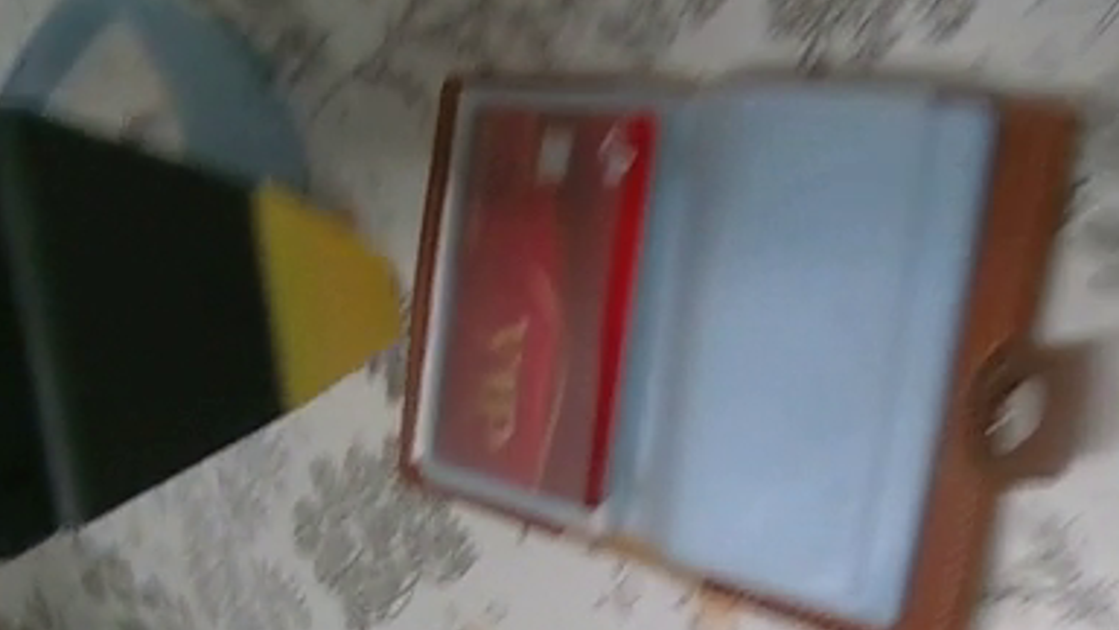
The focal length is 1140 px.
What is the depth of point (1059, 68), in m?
0.20
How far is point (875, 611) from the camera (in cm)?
21.5
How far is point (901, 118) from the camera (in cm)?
20.5
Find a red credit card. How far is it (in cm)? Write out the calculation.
Pixel: (558, 182)
Endpoints: (510, 482), (564, 113)
Size in the image = sqrt((564 - 510)**2 + (482 - 113)**2) = 373 px
Physical size ~ 8.4 cm
Depth = focal length * physical size / size in the image = 1140 * 8.4 / 373 = 25.7 cm
